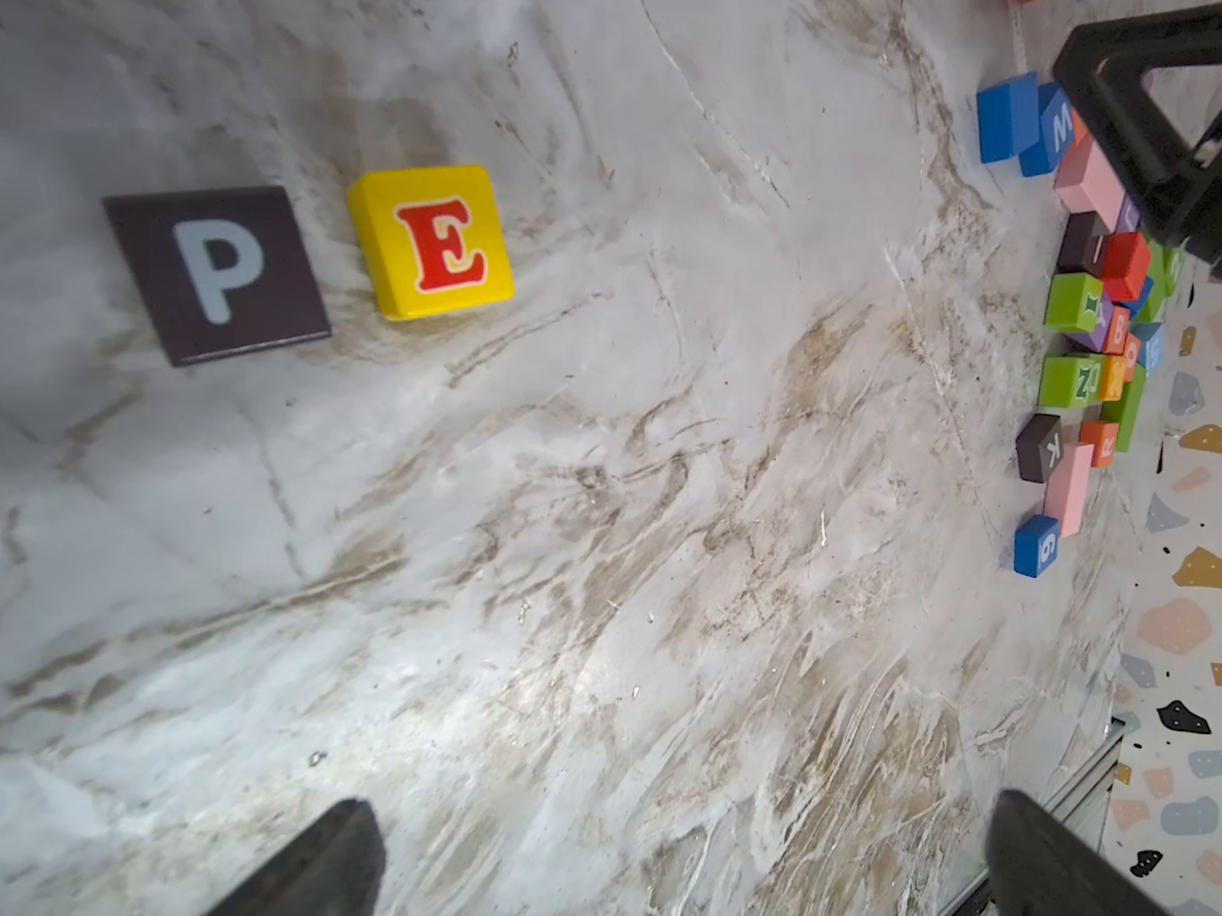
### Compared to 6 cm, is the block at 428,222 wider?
no

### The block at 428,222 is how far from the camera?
About 14 cm from the camera.

